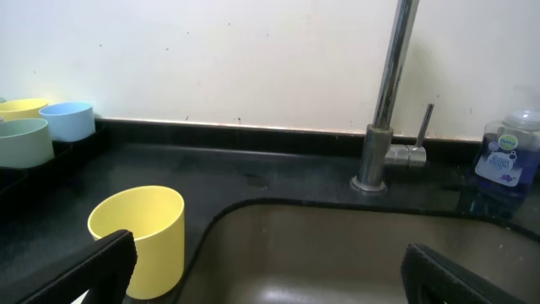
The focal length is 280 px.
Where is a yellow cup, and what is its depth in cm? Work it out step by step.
Position in the image: (143, 210)
Endpoints: (122, 192), (176, 282)
Size in pixels = sqrt((176 - 122)**2 + (282 - 192)**2) = 105 px
Physical size ~ 10.2 cm
Distance = focal length * physical size / size in pixels = 280 * 10.2 / 105 = 27.2 cm
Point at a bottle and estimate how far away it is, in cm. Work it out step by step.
Position in the image: (507, 160)
Endpoints: (507, 116), (507, 198)
Size in pixels = 198 - 116 = 82 px
Physical size ~ 13.2 cm
Distance = focal length * physical size / size in pixels = 280 * 13.2 / 82 = 45.1 cm
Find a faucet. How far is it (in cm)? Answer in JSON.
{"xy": [381, 153], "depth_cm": 40.7}
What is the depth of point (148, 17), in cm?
45.8
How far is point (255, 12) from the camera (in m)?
0.443
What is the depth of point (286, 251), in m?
0.448
